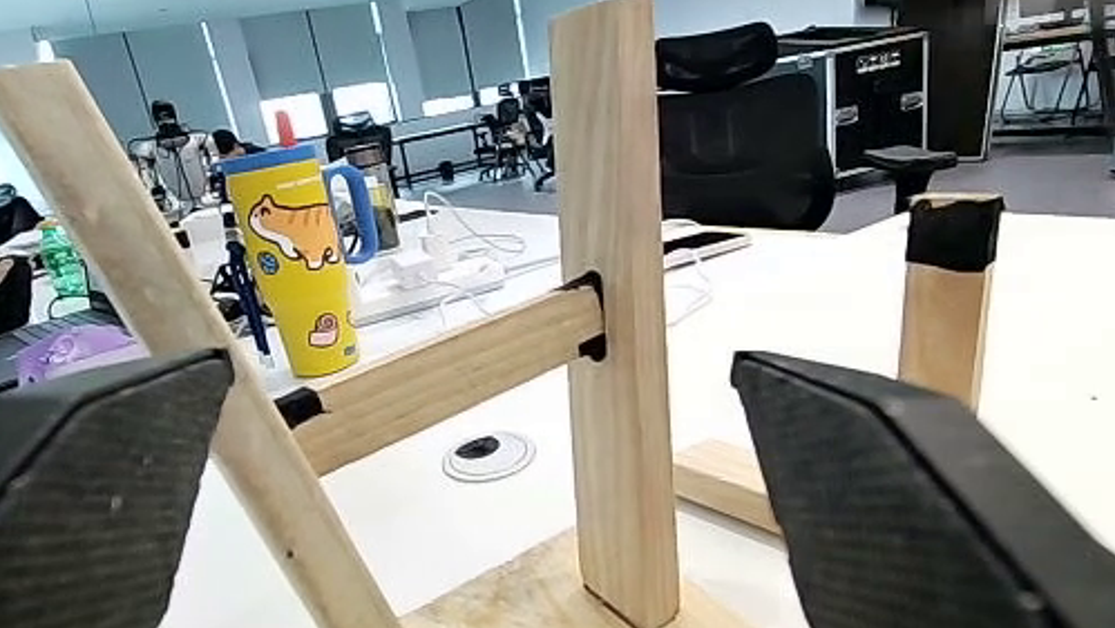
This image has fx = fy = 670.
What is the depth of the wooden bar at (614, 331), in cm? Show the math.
Actual size ≈ 21.0 cm
Edge pixels: (600, 2), (628, 622)
Size in the image = √((628 - 600)² + (622 - 2)²) = 621 px
Distance from the camera = focal length × actual size / size in the image = 670 × 21.0 / 621 = 22.7 cm
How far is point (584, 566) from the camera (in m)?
0.257
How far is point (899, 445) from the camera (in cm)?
6.3
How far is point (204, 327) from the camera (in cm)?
15.7
